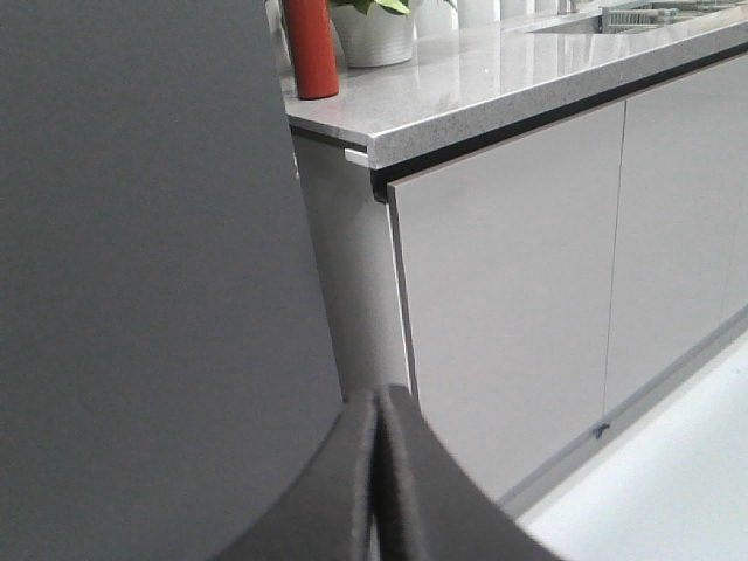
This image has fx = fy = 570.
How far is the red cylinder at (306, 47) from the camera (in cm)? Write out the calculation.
Actual span: about 6.8 cm
Endpoints: (291, 50), (332, 44)
Apparent span = sqrt((332 - 291)^2 + (50 - 44)^2) = 41 px
Distance from the camera = focal length * actual span / apparent span = 570 * 6.8 / 41 = 94.5 cm
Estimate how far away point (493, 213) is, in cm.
88.3
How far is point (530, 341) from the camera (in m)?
1.055
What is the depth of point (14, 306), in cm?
51.7
